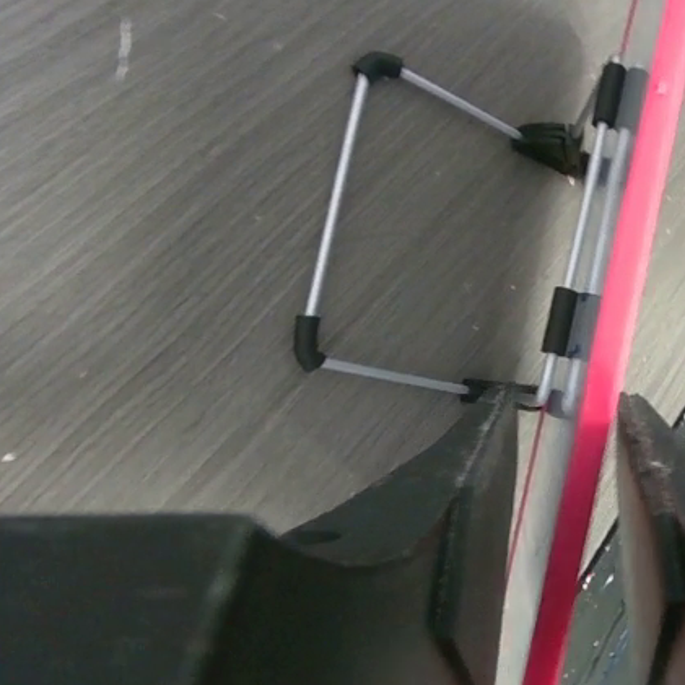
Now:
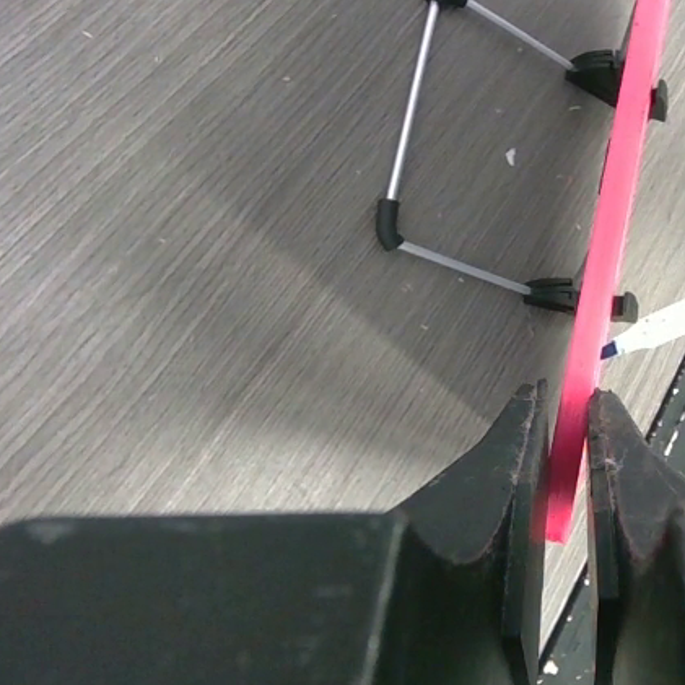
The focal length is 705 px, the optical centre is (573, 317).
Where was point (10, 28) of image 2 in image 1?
[152, 0]
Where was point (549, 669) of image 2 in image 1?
hidden
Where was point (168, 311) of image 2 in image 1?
[253, 284]
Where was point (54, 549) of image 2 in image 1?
on the gripper
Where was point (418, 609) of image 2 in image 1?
on the gripper
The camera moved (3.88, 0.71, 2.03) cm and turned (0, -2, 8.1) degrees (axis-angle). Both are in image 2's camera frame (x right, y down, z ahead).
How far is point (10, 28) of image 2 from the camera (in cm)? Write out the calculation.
In image 1: (152, 0)
Lens distortion: too large to triangulate
Depth by eye ≈ 26.4 cm
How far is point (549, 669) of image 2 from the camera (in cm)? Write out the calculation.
In image 1: hidden, so can't triangulate
Depth by eye ≈ 41.0 cm
